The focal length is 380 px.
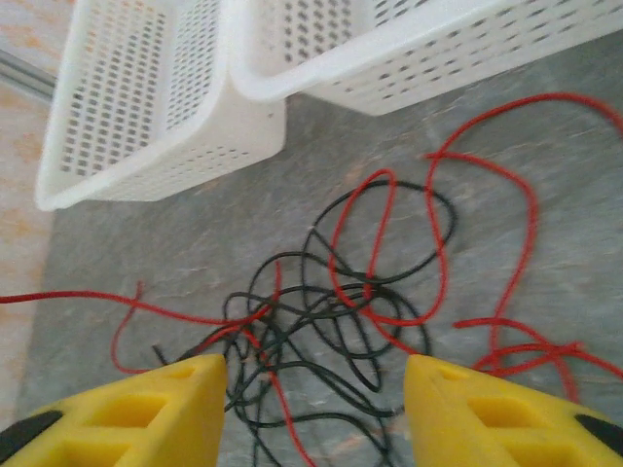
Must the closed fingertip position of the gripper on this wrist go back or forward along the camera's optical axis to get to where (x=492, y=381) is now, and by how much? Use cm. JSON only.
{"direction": "back", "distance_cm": 1.8}

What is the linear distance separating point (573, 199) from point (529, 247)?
32 millimetres

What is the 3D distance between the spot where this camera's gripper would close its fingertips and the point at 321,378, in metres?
0.169

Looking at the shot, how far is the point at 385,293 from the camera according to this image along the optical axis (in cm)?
23.9

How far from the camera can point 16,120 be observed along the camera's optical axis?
64.5 centimetres

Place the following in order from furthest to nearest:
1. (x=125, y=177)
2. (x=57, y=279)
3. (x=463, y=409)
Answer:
(x=57, y=279)
(x=125, y=177)
(x=463, y=409)

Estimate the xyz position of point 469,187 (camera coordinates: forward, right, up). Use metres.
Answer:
(0.227, 0.092, 0.026)

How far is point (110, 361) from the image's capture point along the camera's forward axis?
16.03 inches

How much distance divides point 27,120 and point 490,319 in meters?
0.791

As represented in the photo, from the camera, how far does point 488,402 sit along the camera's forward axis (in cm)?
7.0

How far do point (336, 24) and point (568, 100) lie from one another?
163 millimetres

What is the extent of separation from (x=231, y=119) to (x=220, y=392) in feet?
0.631

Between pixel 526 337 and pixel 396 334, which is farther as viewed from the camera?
pixel 396 334

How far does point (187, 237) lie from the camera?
1.239 ft

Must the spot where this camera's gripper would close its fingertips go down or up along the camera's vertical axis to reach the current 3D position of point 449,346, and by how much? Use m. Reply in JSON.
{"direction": "down", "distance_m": 0.030}

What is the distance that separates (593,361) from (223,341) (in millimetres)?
251

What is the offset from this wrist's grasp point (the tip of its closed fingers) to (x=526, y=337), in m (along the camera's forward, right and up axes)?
(0.099, 0.107, -0.019)

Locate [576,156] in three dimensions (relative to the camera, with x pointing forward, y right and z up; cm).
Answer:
(19.7, 13.7, 3.9)

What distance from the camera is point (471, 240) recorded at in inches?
8.62

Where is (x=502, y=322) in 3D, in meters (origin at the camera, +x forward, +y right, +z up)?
(0.198, 0.098, -0.048)

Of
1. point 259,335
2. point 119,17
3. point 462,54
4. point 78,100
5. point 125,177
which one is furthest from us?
point 119,17

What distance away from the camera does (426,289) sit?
0.227 m

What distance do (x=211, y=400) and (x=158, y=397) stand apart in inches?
0.57

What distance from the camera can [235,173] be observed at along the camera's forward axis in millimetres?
357

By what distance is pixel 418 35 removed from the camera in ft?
0.481

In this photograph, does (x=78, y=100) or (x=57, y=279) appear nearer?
(x=78, y=100)

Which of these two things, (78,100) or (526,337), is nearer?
(526,337)
